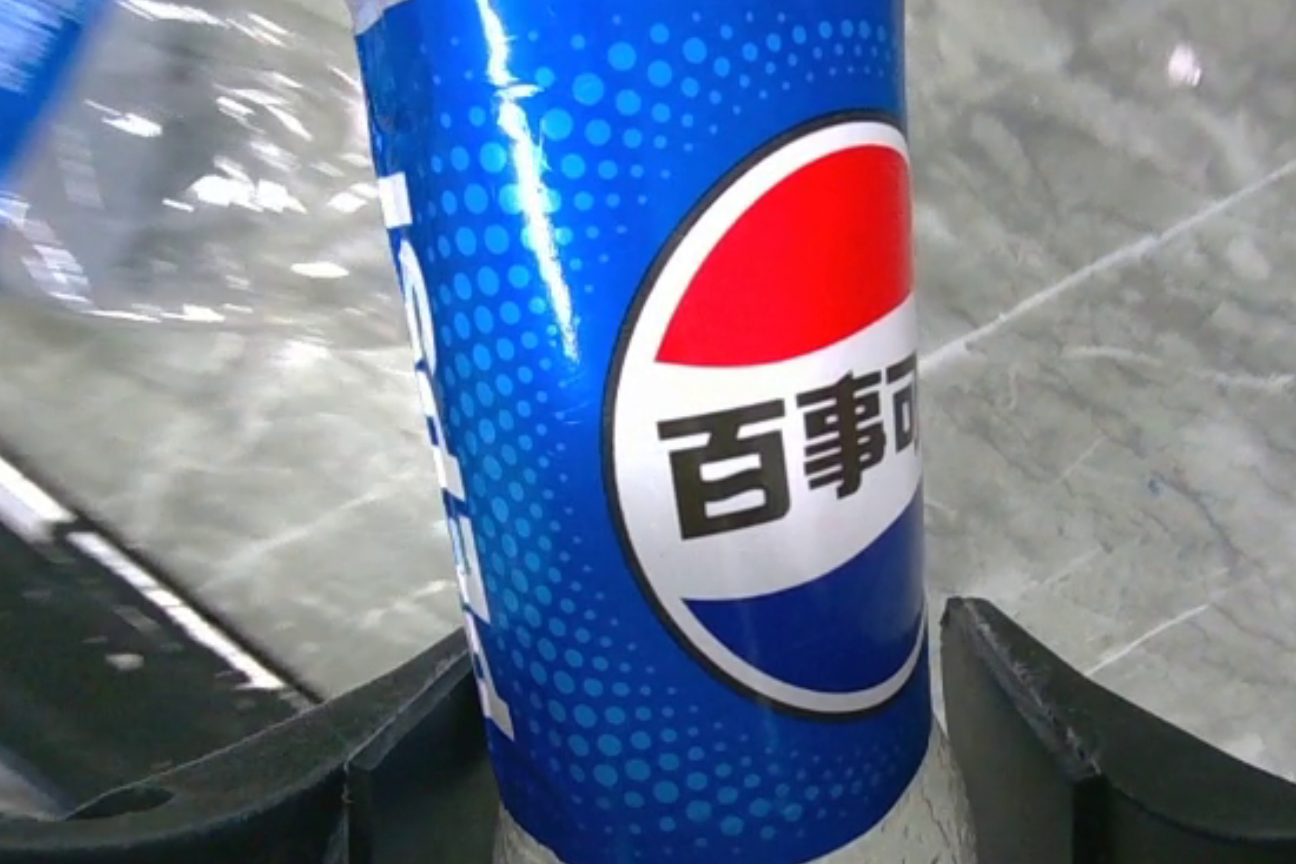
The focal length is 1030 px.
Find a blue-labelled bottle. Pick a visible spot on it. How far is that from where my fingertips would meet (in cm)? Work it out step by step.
Where the fingertips would meet: pixel (751, 616), depth ≈ 14.9 cm
Blue-labelled bottle: pixel (637, 78), depth ≈ 7.5 cm
Forward = object depth - fingertip depth = 7.5 - 14.9 = -7.4 cm
Right of the fingertips ≈ -0.6 cm
Down from the fingertips ≈ -4.9 cm
Total distance = √(forward² + right² + down²) = √((-7.4)² + (-0.6)² + (-4.9)²) = 8.9 cm
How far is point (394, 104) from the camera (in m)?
0.082
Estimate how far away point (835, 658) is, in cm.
9.3
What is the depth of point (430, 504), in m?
0.224
